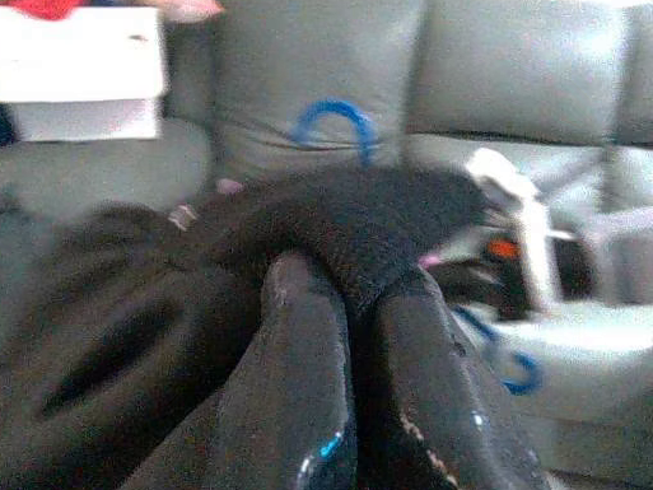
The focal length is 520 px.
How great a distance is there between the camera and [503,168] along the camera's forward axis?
1.191 ft

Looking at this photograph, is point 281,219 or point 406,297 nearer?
point 406,297

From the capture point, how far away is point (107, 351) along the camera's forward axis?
0.351 ft

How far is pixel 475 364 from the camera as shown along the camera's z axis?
62 millimetres

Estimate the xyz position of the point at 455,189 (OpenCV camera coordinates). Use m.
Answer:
(0.028, -0.012, 0.113)

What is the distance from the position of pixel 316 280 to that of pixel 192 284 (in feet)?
0.153

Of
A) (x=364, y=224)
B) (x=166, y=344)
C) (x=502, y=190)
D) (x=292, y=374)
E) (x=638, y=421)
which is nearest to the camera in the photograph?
(x=292, y=374)

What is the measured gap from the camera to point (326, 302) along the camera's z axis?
2.64 inches

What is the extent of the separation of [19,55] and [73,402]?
1.099 metres

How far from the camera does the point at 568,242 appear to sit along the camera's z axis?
1.198 ft

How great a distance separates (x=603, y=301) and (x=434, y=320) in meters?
0.344

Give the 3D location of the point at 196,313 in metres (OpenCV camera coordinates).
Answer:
(-0.026, 0.014, 0.101)

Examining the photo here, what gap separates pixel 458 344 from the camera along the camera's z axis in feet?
0.210

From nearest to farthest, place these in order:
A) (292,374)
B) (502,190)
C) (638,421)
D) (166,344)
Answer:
(292,374) < (166,344) < (502,190) < (638,421)

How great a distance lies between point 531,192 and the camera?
361mm

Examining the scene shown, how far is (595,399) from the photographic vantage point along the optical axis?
937 millimetres

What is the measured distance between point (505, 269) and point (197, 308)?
1.001 feet

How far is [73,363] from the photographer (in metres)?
0.107

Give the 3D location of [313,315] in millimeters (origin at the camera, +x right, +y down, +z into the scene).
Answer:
(-2, 9, 65)

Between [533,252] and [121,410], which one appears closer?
[121,410]

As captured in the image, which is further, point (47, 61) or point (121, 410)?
point (47, 61)
